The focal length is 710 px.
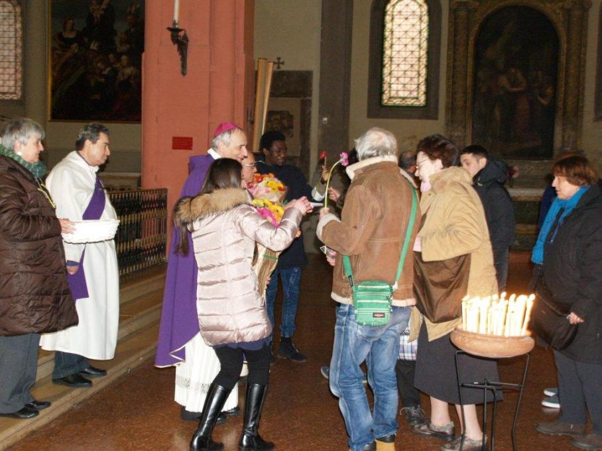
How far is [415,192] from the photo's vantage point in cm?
368

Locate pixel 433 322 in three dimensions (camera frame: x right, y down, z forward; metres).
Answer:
(0.73, 0.54, 3.89)

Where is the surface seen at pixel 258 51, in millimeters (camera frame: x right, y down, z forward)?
(-899, -3724, 15117)

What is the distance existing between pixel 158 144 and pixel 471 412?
6007 mm

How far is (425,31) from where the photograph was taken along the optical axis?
16.7 meters

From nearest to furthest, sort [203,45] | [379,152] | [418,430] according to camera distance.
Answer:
[379,152] < [418,430] < [203,45]

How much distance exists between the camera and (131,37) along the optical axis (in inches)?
636

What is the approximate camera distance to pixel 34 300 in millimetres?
3990

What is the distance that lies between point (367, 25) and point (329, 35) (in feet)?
6.34

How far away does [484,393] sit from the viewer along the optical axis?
328 centimetres

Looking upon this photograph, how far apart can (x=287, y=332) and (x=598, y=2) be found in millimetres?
13540

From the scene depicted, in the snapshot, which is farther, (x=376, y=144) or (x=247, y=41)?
(x=247, y=41)

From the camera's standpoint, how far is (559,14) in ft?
53.4

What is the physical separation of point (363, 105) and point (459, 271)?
515 inches

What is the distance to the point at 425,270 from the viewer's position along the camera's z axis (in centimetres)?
384

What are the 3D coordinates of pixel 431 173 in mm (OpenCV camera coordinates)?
(735, -292, 3992)

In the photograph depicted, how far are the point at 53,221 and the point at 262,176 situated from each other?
141 centimetres

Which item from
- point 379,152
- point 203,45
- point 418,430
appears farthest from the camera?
point 203,45

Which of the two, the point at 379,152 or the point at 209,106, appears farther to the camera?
the point at 209,106

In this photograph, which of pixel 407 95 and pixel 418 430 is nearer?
pixel 418 430

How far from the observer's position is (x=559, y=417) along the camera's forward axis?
451cm

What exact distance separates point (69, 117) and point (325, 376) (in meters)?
12.6

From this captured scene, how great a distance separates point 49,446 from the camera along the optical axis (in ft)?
13.5
